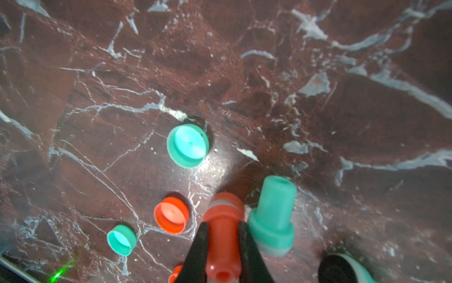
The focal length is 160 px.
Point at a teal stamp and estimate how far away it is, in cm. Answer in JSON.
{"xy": [272, 215], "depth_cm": 8.4}
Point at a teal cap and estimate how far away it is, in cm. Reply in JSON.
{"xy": [187, 145], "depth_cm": 10.5}
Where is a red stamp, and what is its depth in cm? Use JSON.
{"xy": [223, 235], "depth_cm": 8.0}
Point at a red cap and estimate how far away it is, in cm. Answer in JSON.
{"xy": [171, 215], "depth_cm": 12.8}
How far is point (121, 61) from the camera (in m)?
0.104
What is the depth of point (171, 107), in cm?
10.3
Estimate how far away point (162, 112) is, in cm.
10.6
